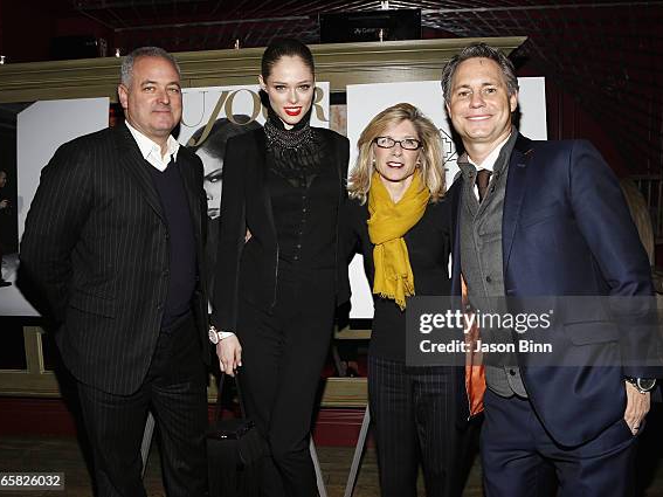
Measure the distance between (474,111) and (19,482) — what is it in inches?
119

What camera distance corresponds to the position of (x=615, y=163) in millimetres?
5639

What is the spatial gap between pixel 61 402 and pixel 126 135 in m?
2.41

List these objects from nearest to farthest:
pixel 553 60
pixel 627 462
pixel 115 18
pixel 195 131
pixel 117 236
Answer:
pixel 627 462
pixel 117 236
pixel 195 131
pixel 553 60
pixel 115 18

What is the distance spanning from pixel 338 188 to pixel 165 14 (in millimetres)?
5349

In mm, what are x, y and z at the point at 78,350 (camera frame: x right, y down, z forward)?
(-906, 365, 2144)

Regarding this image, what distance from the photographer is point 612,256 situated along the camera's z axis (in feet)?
4.94

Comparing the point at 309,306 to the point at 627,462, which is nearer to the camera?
the point at 627,462

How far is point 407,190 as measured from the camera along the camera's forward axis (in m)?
2.14

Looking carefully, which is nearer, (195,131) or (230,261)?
(230,261)

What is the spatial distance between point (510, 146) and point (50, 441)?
344 centimetres

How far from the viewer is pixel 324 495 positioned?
8.49ft

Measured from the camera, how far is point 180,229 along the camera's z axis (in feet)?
7.37

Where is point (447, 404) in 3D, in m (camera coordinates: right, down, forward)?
(0.39, 0.53, 2.00)

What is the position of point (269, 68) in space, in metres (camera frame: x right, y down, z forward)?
(-0.22, -0.63, 2.09)

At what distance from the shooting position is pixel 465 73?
1705 millimetres

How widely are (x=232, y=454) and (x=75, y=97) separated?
2.14 meters

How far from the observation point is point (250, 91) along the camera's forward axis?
3.10 metres

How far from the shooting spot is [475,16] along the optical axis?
6.01 metres

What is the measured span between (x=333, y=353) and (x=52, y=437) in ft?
6.32

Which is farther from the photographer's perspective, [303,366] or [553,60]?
[553,60]

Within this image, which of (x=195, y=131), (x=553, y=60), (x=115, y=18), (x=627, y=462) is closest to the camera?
(x=627, y=462)

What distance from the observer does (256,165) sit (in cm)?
215
